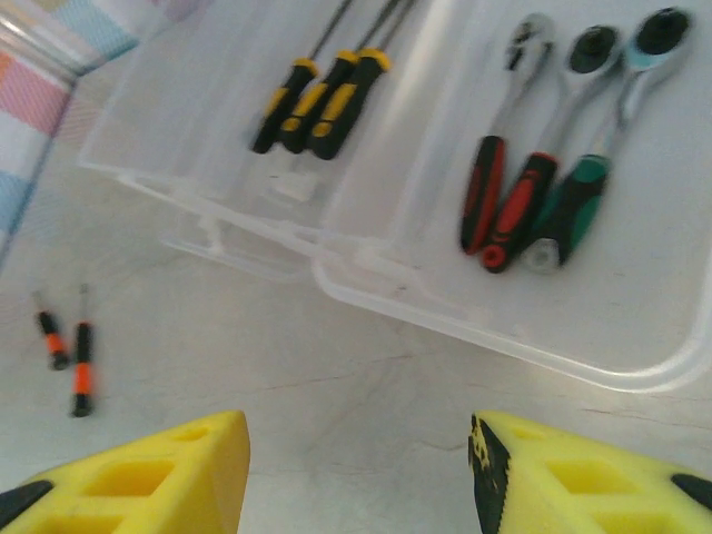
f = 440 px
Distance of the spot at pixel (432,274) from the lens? It's about 25.3cm away.
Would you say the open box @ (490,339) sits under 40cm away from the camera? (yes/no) yes
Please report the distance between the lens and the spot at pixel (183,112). Approximately 48.2cm.
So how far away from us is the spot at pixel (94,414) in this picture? I'd say 37.8cm.
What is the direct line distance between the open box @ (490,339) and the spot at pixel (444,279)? roughly 4.3cm
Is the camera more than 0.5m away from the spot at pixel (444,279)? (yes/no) no
